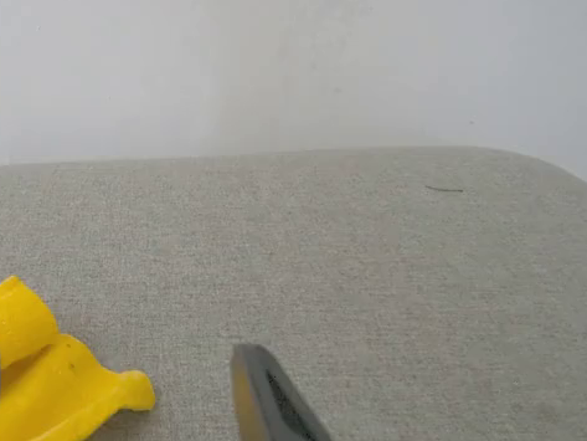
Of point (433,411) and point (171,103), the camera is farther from point (171,103).
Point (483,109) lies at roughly 586 millimetres from the camera.
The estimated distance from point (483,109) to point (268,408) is 530 millimetres.
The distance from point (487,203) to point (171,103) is 261 millimetres.
